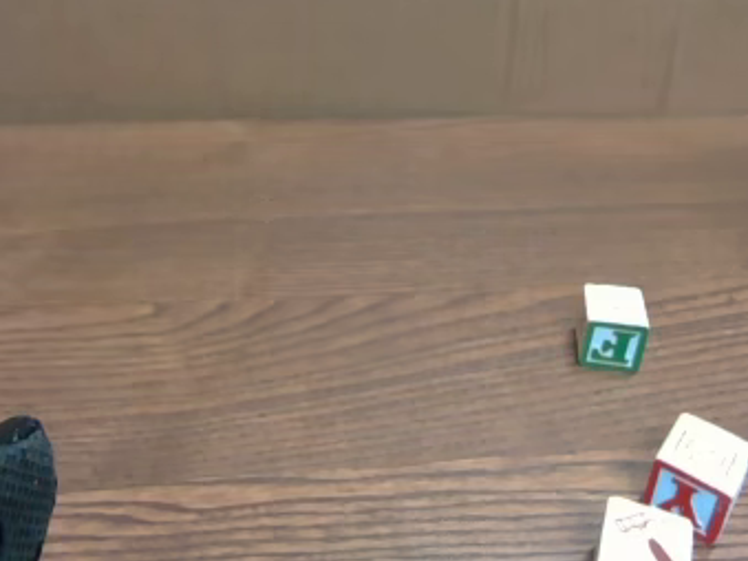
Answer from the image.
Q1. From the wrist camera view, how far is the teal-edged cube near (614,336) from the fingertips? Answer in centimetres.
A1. Roughly 26.8 centimetres

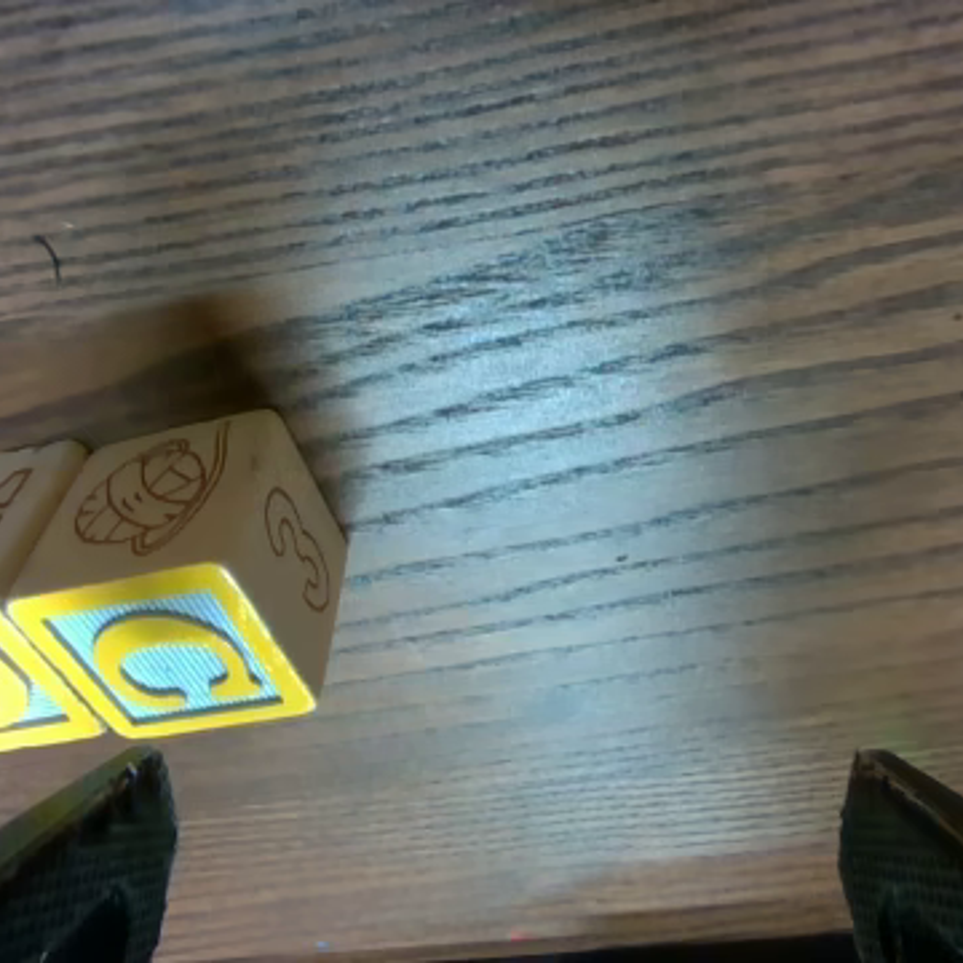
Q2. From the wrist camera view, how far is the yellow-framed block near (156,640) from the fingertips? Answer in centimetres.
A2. Roughly 4.7 centimetres

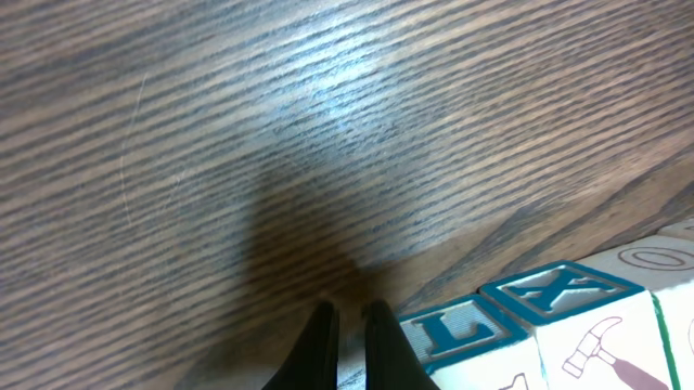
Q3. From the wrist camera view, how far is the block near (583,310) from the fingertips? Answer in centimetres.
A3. Roughly 5.8 centimetres

